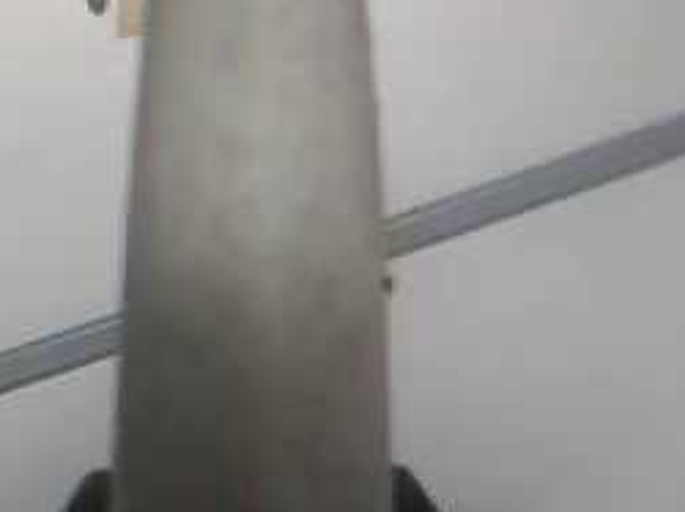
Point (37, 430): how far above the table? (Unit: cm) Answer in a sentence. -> It's 0.0 centimetres up.
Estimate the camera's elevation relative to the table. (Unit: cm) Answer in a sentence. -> The camera is at 30.4 centimetres.
